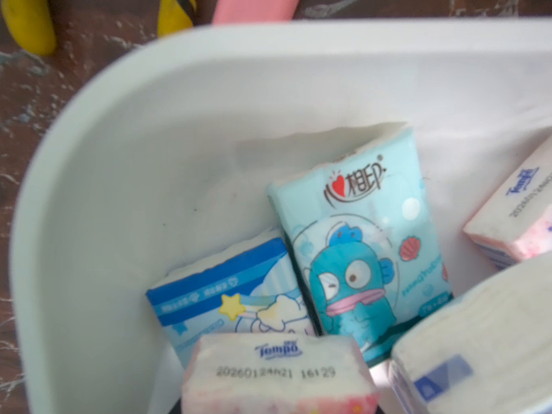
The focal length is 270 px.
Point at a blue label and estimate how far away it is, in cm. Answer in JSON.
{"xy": [454, 369], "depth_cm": 7.0}
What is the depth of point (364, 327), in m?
0.10
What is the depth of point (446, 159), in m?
0.12
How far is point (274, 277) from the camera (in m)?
0.09
